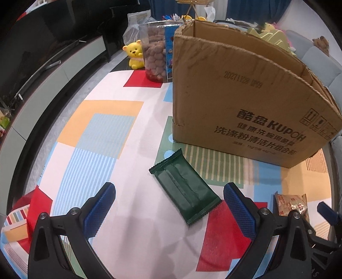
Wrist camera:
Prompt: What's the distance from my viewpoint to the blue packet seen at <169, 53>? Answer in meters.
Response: 0.221 m

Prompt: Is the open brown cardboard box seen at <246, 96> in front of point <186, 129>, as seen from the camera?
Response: yes

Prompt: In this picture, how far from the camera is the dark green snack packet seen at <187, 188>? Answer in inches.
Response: 6.2 in

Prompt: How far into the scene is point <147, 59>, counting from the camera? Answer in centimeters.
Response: 24.7 cm

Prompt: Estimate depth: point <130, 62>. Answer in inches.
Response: 12.6 in

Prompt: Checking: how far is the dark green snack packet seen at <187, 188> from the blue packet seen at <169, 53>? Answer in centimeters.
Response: 25.0 cm

